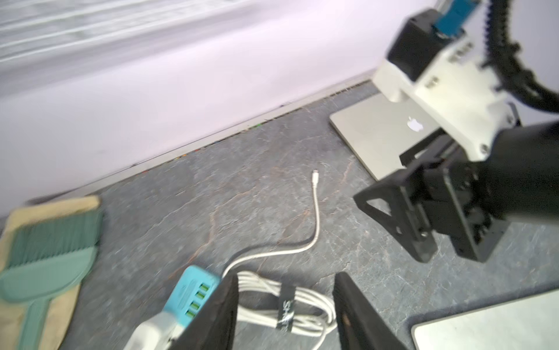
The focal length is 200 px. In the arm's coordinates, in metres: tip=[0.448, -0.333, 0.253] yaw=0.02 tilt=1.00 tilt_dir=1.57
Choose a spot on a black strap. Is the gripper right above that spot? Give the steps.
Black strap: pixel (284, 305)
Going straight down, the gripper lands at: (276, 292)
Error right in the picture ≈ 0.011 m
Error up in the picture ≈ -0.015 m
Picture right, in the arm's axes = (cos(yaw), sin(yaw)) = (cos(0.02), sin(0.02)) = (1.000, 0.020)
Picture up, in the arm's axes = (-sin(yaw), cos(yaw)) = (-0.020, 1.000)
Move = error right × picture right + error up × picture up = 0.011 × (1.000, 0.020) + (-0.015) × (-0.020, 1.000) = (0.011, -0.015) m
Goal = tip + move = (0.448, -0.333) + (0.011, -0.015) = (0.459, -0.348) m
Length of the move = √(0.011² + (-0.015)²) = 0.019 m
Lined up (within 0.02 m)? 0.019 < 0.02, so yes
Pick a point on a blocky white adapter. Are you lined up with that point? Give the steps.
Blocky white adapter: pixel (151, 330)
Going straight down, the gripper lands at: (276, 292)
Error right in the picture ≈ -0.144 m
Error up in the picture ≈ -0.036 m
Picture right, in the arm's axes = (cos(yaw), sin(yaw)) = (cos(0.02), sin(0.02)) = (1.000, 0.020)
Picture up, in the arm's axes = (-sin(yaw), cos(yaw)) = (-0.020, 1.000)
Move = error right × picture right + error up × picture up = -0.144 × (1.000, 0.020) + (-0.036) × (-0.020, 1.000) = (-0.143, -0.039) m
Goal = tip + move = (0.448, -0.333) + (-0.143, -0.039) = (0.305, -0.372) m
Length of the move = √((-0.143)² + (-0.039)²) = 0.148 m
Lined up (within 0.02 m)? 0.148 ≥ 0.02, so no
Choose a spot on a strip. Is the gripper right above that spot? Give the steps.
Strip: pixel (188, 281)
Going straight down, the gripper lands at: (276, 292)
Error right in the picture ≈ -0.124 m
Error up in the picture ≈ 0.012 m
Picture right, in the arm's axes = (cos(yaw), sin(yaw)) = (cos(0.02), sin(0.02)) = (1.000, 0.020)
Picture up, in the arm's axes = (-sin(yaw), cos(yaw)) = (-0.020, 1.000)
Move = error right × picture right + error up × picture up = -0.124 × (1.000, 0.020) + 0.012 × (-0.020, 1.000) = (-0.124, 0.010) m
Goal = tip + move = (0.448, -0.333) + (-0.124, 0.010) = (0.324, -0.323) m
Length of the move = √((-0.124)² + 0.010²) = 0.124 m
Lined up (within 0.02 m)? 0.124 ≥ 0.02, so no
